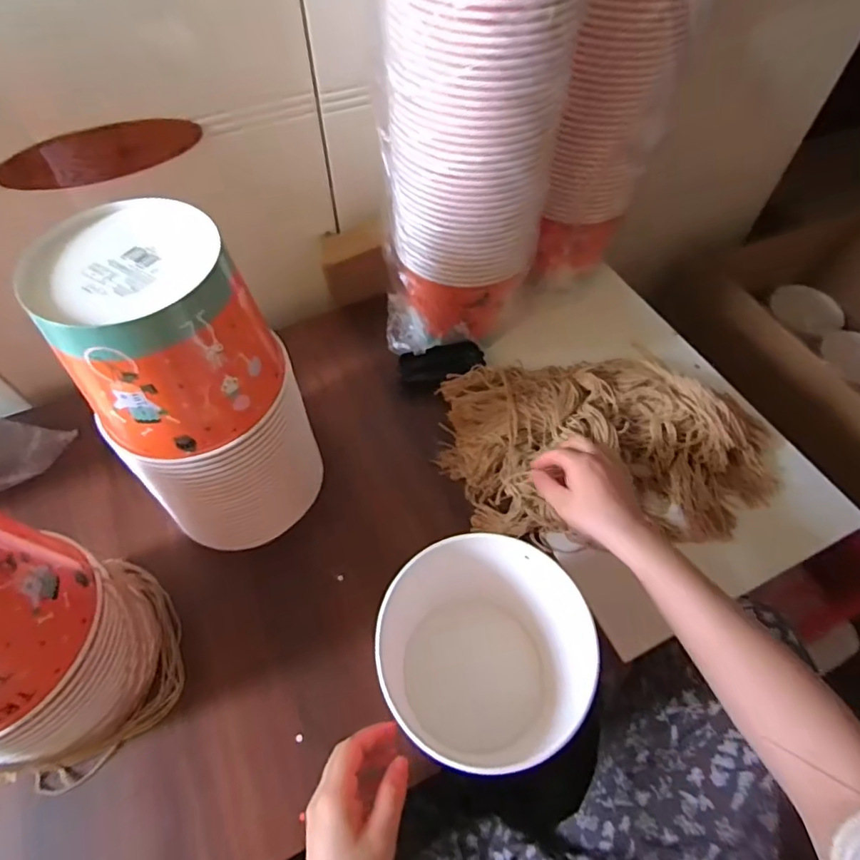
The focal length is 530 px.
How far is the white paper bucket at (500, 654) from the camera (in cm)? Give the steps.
Edge pixels: (483, 532), (483, 776)
Actual span ≈ 20.8 cm
Span in pixels = 776 − 532 = 244 px
Depth = focal length × actual span ÷ span in pixels = 530 × 20.8 ÷ 244 = 45.2 cm
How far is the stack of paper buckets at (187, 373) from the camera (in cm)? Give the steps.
Edge pixels: (85, 211), (285, 533)
Actual span ≈ 34.2 cm
Span in pixels = √((285 − 85)² + (533 − 211)²) = 379 px
Depth = focal length × actual span ÷ span in pixels = 530 × 34.2 ÷ 379 = 47.8 cm
